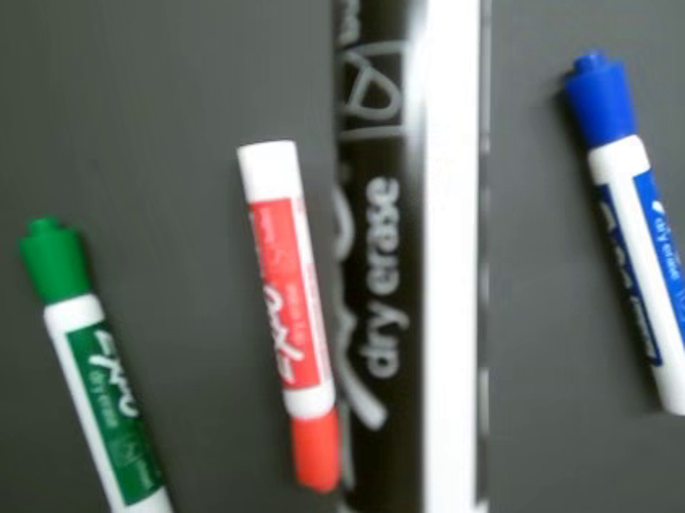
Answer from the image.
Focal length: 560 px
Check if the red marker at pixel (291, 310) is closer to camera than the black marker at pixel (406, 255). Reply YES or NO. NO
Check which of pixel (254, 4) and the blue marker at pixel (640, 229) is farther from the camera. pixel (254, 4)
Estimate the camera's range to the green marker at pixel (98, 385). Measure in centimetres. ~20.7 centimetres
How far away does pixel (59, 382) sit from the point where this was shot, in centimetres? ~22.6 centimetres
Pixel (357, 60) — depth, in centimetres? ~6.0 centimetres
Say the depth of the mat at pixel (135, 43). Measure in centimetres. ~20.2 centimetres
